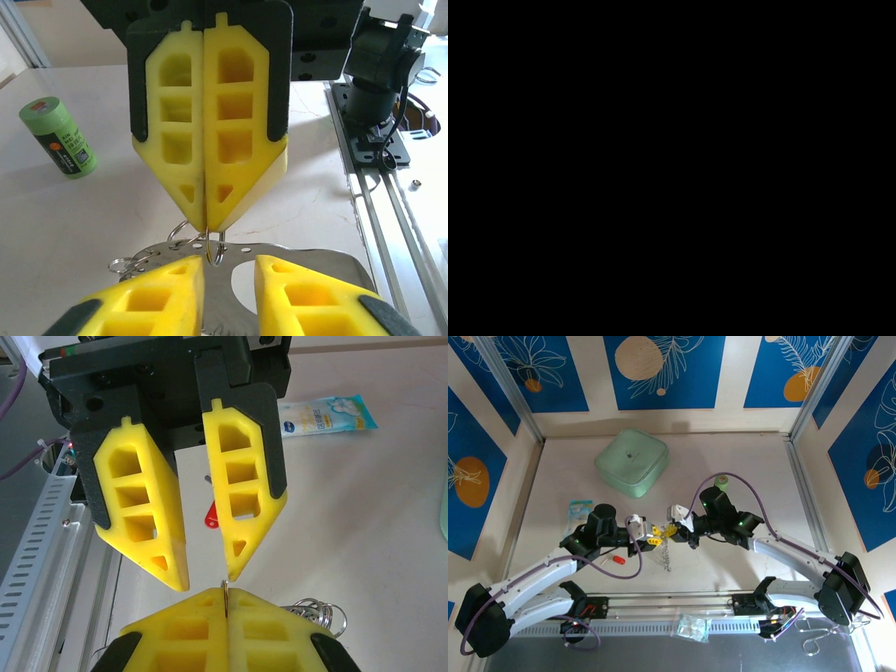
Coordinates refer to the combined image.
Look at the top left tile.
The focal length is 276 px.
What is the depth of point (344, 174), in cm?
35.4
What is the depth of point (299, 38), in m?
0.11
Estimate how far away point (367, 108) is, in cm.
37.7
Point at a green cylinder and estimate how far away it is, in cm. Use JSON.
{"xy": [57, 136], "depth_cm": 34.4}
